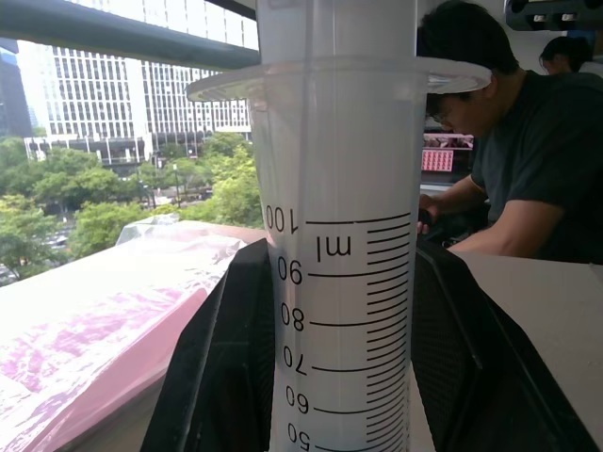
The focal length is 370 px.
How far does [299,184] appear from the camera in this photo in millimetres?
70

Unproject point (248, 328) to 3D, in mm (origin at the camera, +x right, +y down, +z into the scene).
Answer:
(-9, 17, 65)

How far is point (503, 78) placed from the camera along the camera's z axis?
81.8 centimetres

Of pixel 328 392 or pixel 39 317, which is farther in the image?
pixel 39 317

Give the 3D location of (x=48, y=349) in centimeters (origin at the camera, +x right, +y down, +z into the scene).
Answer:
(-23.3, 11.0, 34.0)

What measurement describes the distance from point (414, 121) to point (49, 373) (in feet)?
1.184

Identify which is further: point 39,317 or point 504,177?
point 504,177

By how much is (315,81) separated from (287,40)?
1.0 centimetres

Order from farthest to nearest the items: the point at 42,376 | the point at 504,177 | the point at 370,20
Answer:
1. the point at 504,177
2. the point at 42,376
3. the point at 370,20

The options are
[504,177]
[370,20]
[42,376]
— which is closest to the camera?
[370,20]

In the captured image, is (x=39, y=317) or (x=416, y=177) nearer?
(x=416, y=177)

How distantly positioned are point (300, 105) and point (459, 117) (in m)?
0.893

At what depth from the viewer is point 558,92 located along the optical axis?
0.778 meters

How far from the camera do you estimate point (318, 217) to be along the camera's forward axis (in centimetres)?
7.0

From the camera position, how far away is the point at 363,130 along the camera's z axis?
0.219 feet

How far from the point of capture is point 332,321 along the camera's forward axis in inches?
2.97

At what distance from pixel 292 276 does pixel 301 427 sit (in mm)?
37

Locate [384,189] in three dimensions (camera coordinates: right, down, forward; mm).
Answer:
(15, -7, 70)

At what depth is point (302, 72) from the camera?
0.215 feet

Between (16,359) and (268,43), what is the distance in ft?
1.269

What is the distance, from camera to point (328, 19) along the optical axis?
64 mm

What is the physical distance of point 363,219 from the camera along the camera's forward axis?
2.75 inches

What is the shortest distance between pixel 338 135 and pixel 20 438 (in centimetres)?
31.4
